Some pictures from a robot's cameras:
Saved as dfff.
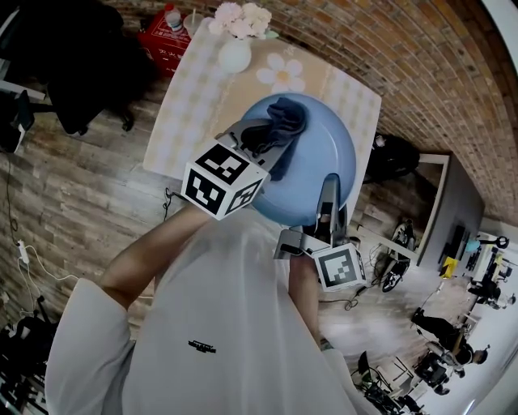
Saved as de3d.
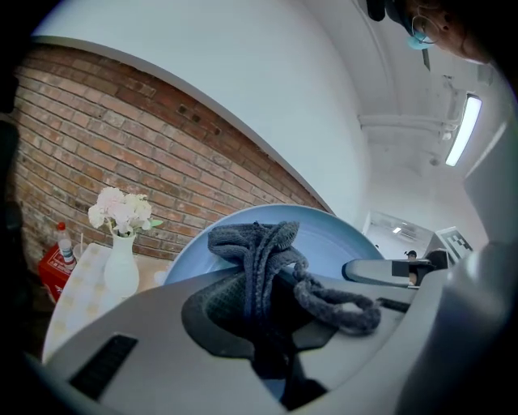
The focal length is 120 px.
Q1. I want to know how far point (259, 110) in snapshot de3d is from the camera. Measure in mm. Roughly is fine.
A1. 487 mm

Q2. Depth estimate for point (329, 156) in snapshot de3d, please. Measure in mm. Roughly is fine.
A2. 886 mm

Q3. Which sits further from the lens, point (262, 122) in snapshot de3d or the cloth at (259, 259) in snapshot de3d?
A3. point (262, 122) in snapshot de3d

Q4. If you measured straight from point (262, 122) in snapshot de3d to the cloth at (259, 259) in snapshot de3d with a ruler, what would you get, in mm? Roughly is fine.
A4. 622 mm

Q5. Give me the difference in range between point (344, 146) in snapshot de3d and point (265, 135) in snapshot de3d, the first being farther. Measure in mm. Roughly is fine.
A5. 478 mm

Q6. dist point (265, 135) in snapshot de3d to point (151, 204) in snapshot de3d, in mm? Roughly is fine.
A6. 633 mm

